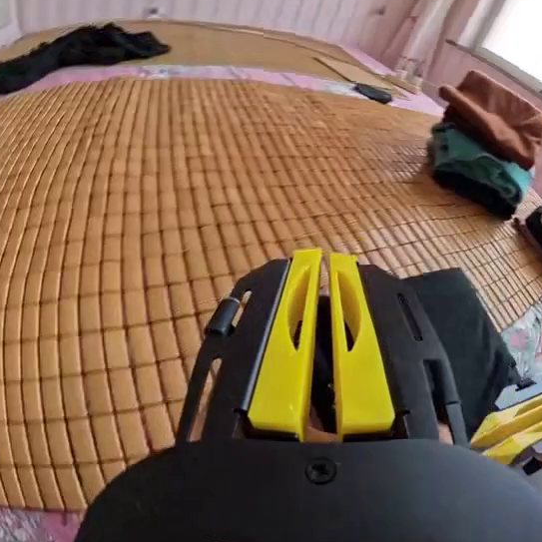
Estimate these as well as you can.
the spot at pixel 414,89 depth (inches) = 50.2
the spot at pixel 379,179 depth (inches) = 22.1
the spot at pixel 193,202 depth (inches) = 16.0
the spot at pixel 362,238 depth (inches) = 17.1
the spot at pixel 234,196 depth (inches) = 17.0
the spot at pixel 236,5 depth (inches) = 54.8
